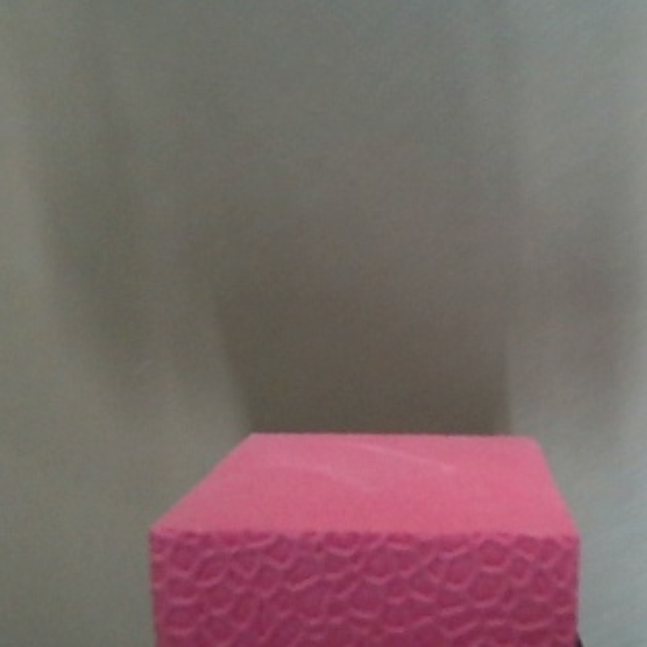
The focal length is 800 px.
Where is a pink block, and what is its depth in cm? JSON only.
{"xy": [366, 594], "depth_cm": 10.3}
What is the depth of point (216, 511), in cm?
10.7
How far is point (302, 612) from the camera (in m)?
0.103
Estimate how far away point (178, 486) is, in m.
0.213
